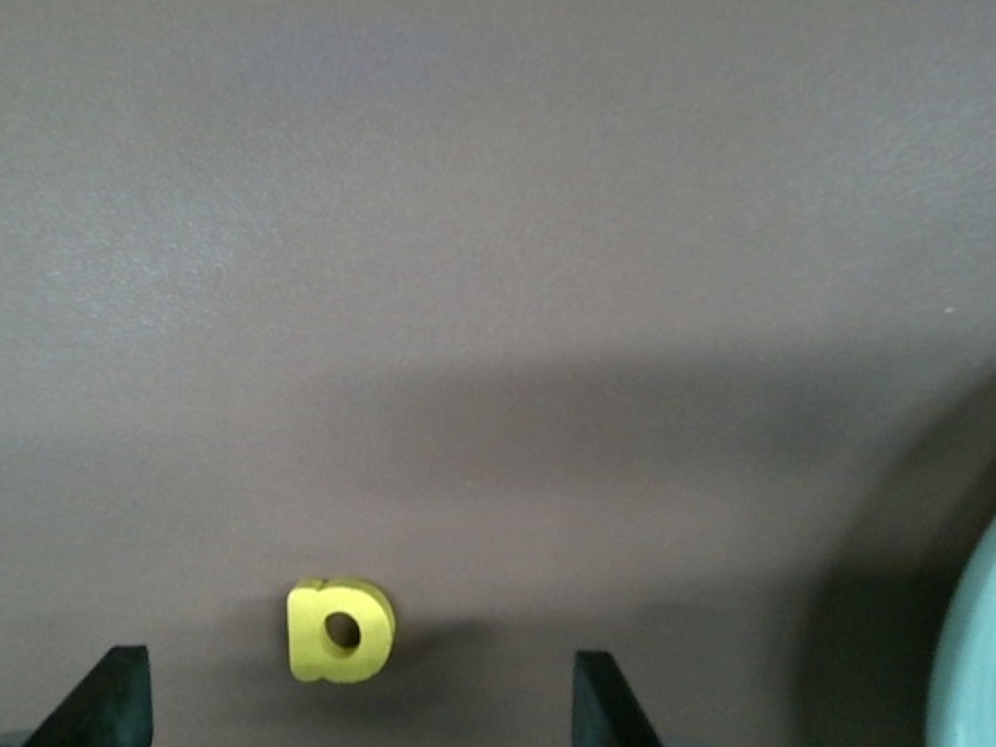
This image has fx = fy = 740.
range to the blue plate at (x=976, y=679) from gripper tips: 125 mm
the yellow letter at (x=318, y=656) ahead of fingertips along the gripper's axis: 17 mm
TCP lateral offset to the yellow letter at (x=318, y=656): 13 mm left
